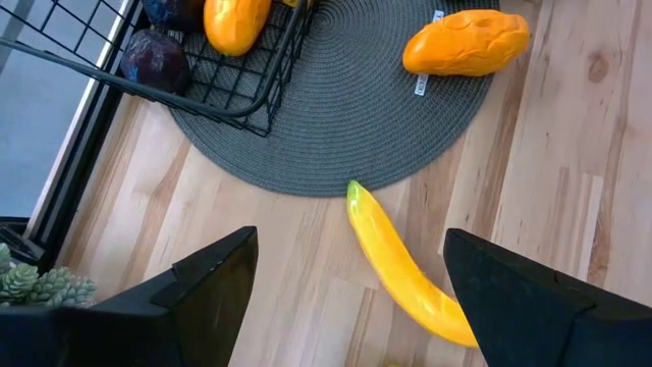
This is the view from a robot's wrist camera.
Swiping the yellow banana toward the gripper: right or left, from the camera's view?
Left
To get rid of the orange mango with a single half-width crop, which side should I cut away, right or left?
Right
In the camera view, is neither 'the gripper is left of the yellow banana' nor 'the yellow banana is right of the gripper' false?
Yes
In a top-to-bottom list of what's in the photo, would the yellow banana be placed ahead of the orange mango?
No
